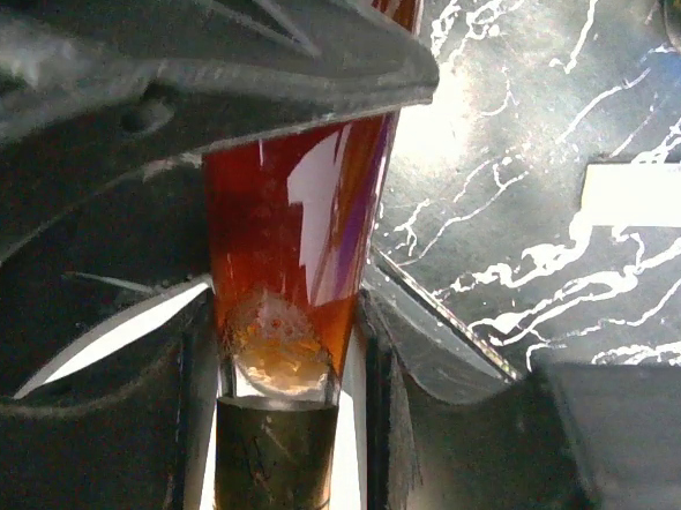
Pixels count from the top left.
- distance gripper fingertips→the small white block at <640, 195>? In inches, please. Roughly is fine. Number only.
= 9
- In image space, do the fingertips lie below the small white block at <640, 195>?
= yes
